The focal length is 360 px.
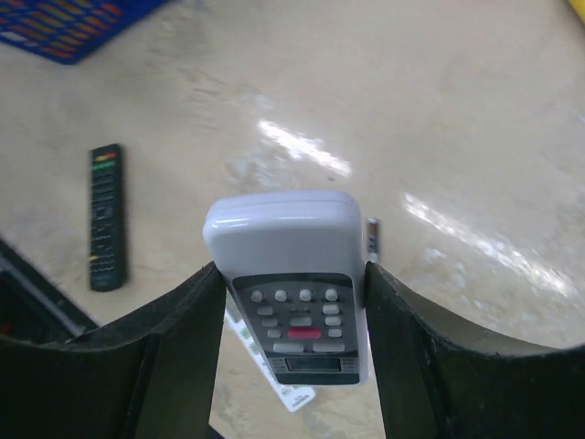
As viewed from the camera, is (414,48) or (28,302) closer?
(414,48)

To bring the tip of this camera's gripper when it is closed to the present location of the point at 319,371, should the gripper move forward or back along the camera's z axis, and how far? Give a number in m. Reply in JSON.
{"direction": "forward", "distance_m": 0.026}

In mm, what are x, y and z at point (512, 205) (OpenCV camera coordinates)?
(187, -17, 313)

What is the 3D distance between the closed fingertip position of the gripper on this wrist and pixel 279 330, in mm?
28

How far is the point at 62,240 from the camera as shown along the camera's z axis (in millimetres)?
489

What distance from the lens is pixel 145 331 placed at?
7.6 centimetres

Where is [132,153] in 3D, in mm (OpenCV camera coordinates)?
(-214, -92, 456)

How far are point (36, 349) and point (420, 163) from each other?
0.340m

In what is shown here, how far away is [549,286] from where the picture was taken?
0.986 feet

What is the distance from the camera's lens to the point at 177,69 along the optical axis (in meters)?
0.440

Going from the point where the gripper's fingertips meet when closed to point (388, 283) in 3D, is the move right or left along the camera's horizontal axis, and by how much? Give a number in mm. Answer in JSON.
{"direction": "right", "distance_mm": 30}

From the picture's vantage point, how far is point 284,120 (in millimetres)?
389

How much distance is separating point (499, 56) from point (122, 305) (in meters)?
0.493

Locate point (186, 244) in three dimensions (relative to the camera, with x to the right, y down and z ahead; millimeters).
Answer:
(-134, 23, 422)

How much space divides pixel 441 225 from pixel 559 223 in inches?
3.73

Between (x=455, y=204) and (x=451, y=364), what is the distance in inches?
11.58

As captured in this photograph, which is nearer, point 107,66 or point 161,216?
point 161,216

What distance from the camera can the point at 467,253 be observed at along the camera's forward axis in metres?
0.323

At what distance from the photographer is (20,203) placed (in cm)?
52.1

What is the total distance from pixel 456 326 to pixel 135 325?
72mm

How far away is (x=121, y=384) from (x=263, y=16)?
0.435 meters

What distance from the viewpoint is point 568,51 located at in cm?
30.6

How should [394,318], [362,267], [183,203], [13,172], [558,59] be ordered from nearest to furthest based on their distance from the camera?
[394,318], [362,267], [558,59], [183,203], [13,172]

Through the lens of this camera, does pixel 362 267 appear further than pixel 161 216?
No

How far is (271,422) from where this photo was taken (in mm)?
375

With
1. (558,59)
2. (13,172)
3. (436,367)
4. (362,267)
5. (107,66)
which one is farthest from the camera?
(13,172)

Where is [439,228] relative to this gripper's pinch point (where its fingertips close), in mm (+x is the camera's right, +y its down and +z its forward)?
(130, -15, 183)
